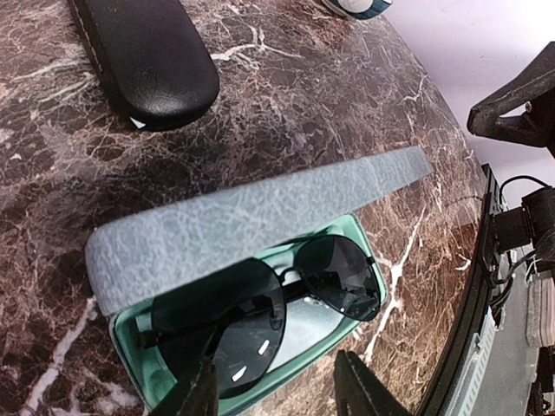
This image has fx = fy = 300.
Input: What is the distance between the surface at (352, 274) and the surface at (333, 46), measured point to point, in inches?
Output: 9.9 inches
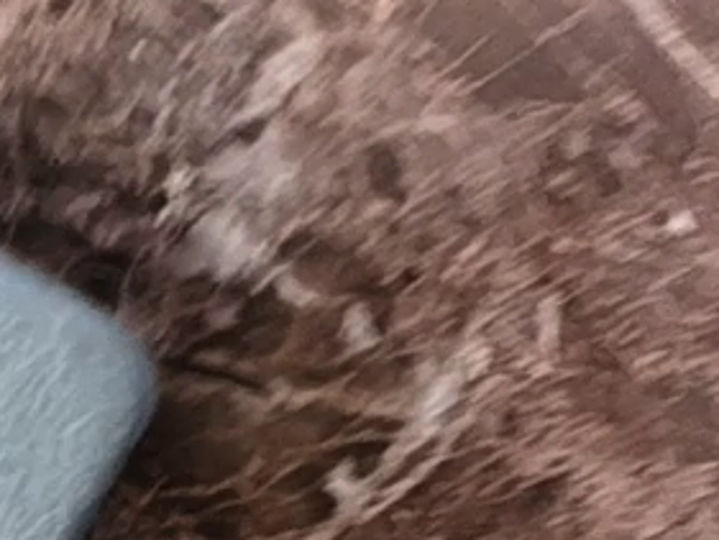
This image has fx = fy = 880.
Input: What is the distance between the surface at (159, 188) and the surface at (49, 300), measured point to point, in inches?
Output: 1.6 inches
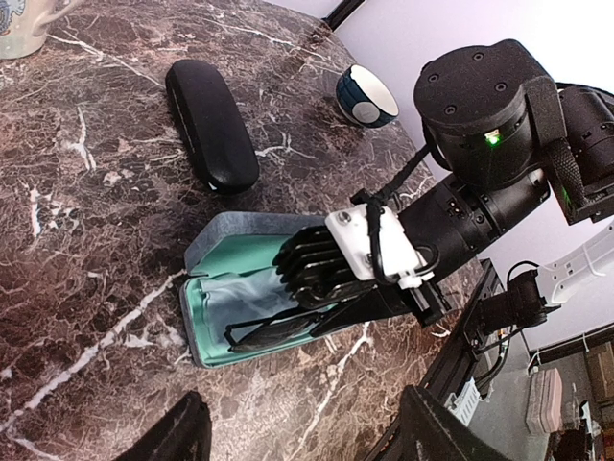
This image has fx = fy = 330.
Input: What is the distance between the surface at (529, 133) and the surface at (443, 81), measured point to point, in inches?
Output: 2.0 inches
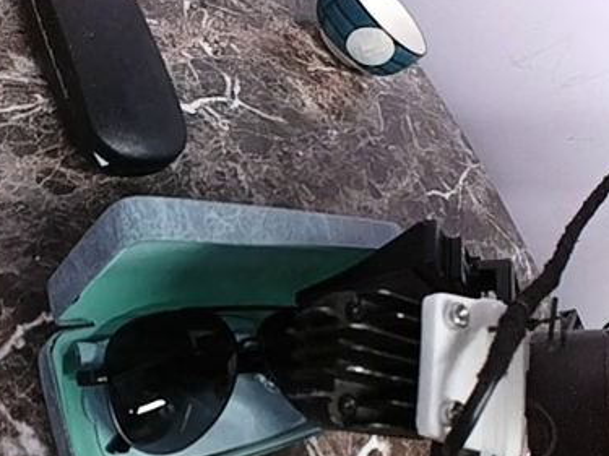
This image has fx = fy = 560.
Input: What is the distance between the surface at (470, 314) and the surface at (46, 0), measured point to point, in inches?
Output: 9.6 inches
